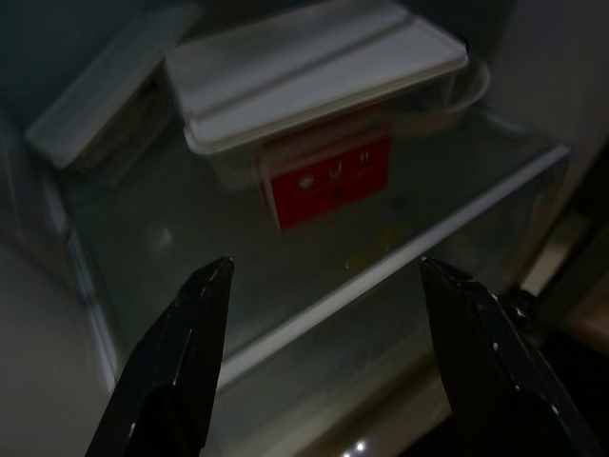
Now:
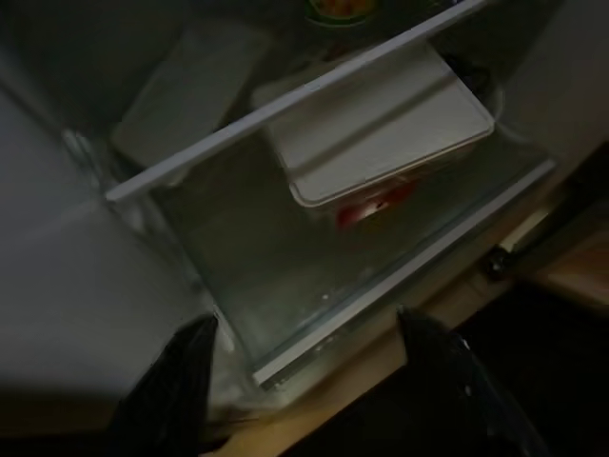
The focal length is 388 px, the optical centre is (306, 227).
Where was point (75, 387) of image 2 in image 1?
on the gripper
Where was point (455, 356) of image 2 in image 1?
on the gripper
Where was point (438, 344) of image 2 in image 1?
on the gripper
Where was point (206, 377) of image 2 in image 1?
on the gripper
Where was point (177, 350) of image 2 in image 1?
on the gripper
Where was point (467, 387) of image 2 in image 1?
on the gripper
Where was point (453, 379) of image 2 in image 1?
on the gripper
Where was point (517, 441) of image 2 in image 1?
on the gripper
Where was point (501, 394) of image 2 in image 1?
on the gripper
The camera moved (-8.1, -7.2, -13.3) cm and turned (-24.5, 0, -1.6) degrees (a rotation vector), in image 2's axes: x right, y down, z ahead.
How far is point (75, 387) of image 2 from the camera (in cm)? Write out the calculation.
In image 1: it moves with the camera, so can't triangulate
Depth ~ 10.4 cm
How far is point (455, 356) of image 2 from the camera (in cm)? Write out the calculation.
In image 1: it moves with the camera, so can't triangulate
Depth ~ 8.4 cm
